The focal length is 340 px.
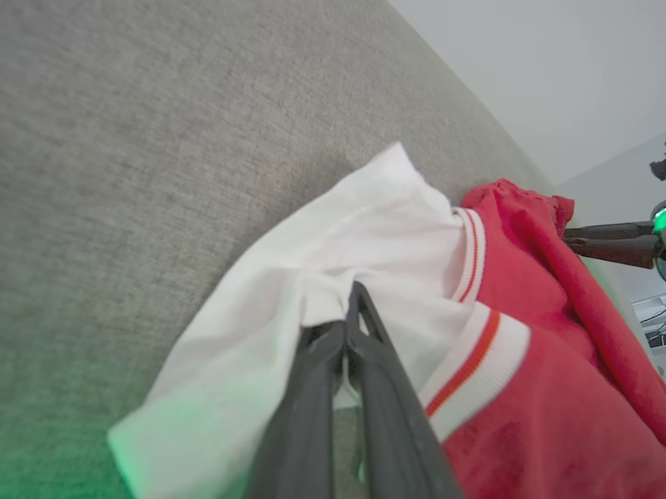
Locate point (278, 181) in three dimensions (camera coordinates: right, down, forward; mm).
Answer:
(-17, -22, 108)

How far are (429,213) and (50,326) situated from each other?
0.345ft

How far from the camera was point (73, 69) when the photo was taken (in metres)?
0.085

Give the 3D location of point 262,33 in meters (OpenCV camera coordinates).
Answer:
(-0.027, -0.083, 0.129)

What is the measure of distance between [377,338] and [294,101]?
91mm

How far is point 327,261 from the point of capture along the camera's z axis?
9.7 centimetres

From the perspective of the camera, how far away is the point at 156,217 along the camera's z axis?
0.085 meters

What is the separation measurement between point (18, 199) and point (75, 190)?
0.034 ft

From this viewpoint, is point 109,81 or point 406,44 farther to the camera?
point 406,44

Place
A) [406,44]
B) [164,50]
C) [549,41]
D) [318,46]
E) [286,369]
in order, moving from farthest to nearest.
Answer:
[549,41]
[406,44]
[318,46]
[164,50]
[286,369]

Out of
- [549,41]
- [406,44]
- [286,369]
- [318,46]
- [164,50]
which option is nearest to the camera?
[286,369]

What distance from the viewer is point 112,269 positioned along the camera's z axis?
0.077 m

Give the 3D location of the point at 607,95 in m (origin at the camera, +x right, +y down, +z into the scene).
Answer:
(0.424, -0.238, 0.496)

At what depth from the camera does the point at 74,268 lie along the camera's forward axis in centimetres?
7.3

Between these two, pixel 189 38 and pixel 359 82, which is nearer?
pixel 189 38

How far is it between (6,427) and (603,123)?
0.744 meters

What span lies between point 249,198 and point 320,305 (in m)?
0.040

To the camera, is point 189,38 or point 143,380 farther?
point 189,38

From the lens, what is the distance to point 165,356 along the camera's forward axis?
0.257 ft

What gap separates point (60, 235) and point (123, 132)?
0.030 metres

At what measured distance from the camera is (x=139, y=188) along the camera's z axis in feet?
0.279

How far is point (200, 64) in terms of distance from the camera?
0.107 metres

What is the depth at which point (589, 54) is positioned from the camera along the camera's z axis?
0.443 m
